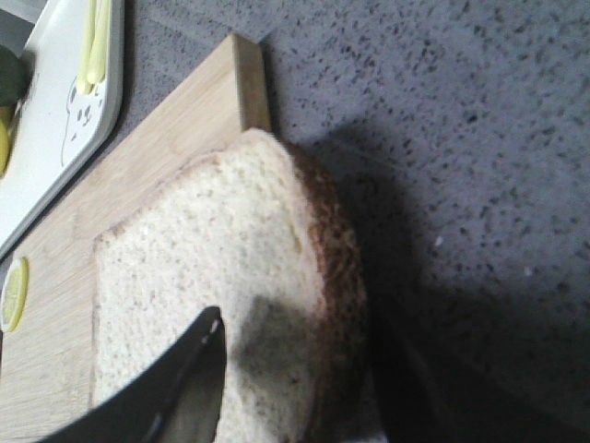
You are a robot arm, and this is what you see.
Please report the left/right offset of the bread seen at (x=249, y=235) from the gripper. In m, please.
left 0.016 meters
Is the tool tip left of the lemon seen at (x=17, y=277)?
no
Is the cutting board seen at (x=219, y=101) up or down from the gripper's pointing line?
up
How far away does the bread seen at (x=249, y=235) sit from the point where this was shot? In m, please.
about 0.134 meters
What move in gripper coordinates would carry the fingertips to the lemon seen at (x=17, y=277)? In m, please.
left 0.221 meters, then down 0.105 meters, then forward 0.220 meters
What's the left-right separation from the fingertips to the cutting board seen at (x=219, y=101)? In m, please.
left 0.034 meters
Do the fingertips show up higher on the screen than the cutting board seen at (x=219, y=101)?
no
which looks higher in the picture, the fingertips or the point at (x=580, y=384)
the fingertips
